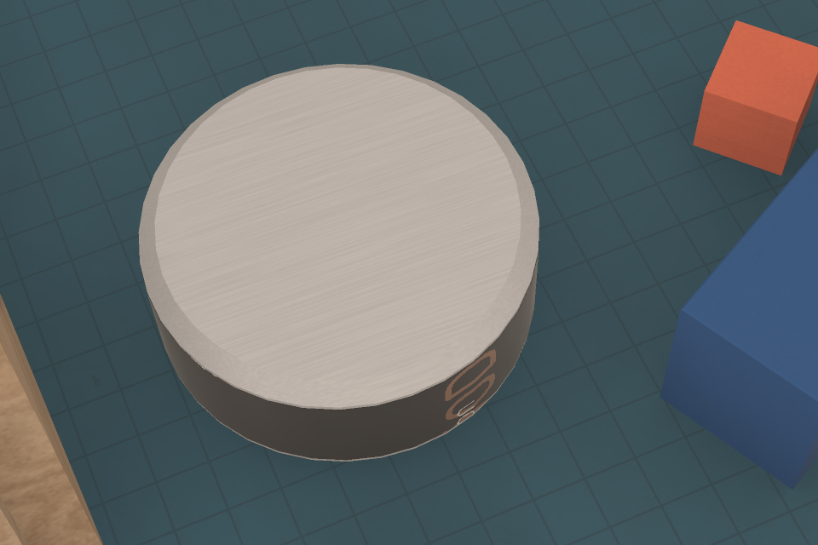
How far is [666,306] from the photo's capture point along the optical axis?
0.39m

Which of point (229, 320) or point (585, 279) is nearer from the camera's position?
point (229, 320)

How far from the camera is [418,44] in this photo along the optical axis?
1.402ft

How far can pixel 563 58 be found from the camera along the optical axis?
42.4cm

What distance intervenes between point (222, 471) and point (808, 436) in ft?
0.41

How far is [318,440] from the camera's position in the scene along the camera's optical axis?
1.178ft

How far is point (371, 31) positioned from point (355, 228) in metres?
0.09

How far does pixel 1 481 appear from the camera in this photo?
0.996 ft

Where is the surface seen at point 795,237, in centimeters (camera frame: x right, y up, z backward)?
(7.8, 0.7, -34.9)

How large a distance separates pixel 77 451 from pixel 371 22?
0.13m

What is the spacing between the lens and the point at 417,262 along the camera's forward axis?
0.36 m

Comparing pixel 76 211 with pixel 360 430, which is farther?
pixel 76 211

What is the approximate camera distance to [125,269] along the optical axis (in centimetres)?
39.7

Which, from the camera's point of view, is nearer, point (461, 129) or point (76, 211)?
point (461, 129)

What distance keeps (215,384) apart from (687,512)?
0.338 ft

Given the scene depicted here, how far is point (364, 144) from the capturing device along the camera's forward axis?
371mm

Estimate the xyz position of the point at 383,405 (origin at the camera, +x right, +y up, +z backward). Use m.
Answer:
(-0.005, -0.027, -0.346)
